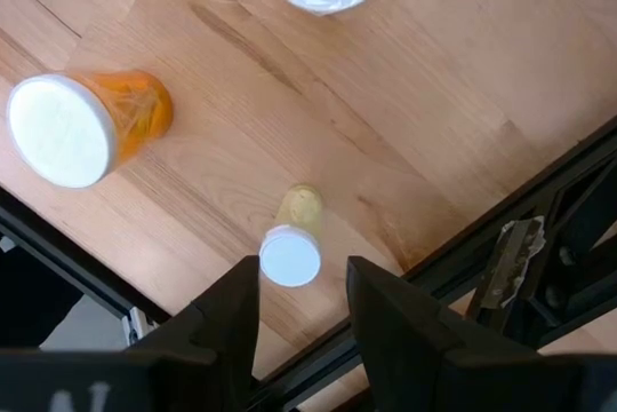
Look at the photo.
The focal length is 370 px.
Input: Say how far the tool tip is from the orange bottle at (80, 121). Answer in cm.
Output: 10.0
Input: What about the small yellow bottle at (291, 245), within 8 cm of the jaw tips?
Output: yes
